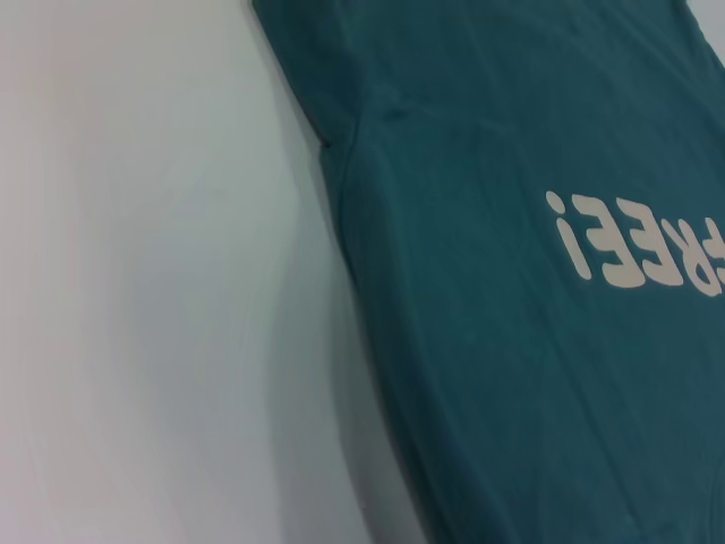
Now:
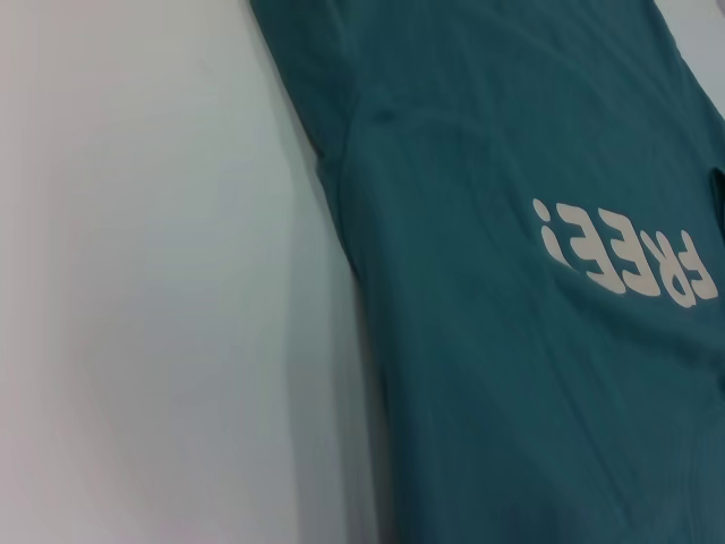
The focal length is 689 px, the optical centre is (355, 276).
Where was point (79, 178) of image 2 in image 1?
[78, 360]
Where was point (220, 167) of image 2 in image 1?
[234, 311]
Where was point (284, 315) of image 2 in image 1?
[310, 483]
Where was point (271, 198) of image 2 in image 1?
[291, 338]
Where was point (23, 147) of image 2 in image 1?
[14, 335]
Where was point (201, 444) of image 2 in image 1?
out of view
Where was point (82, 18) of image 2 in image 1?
[78, 161]
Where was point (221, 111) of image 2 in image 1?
[234, 243]
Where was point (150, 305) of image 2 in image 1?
[159, 504]
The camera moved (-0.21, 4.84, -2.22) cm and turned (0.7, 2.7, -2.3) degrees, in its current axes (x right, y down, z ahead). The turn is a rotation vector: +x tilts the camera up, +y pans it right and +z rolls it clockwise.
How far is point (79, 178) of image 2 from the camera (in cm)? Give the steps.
Same point in image 1: (78, 360)
Lens distortion: small
Without the rotation = (78, 360) rotated by (-0.7, -2.7, 2.3) degrees = (36, 358)
Parallax in y = 358 - 178 = 180 px
Pixels from centre = 358 - 276 = 82 px
Depth = (focal length · move down - pixels from centre · move ahead) / parallax = (689 · 4.84 - 82 · (-2.22)) / 180 = (3334.76 - (-182.04)) / 180 = 3516.8 / 180 = 19.5 cm
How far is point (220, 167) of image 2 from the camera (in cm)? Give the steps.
Same point in image 1: (234, 311)
Lens distortion: small
Without the rotation = (234, 311) rotated by (-0.7, -2.7, 2.3) degrees = (199, 314)
Parallax in y = 314 - 167 = 147 px
Pixels from centre = 314 - 276 = 38 px
Depth = (focal length · move down - pixels from centre · move ahead) / parallax = (689 · 4.84 - 38 · (-2.22)) / 147 = (3334.76 - (-84.36)) / 147 = 3419.12 / 147 = 23.3 cm
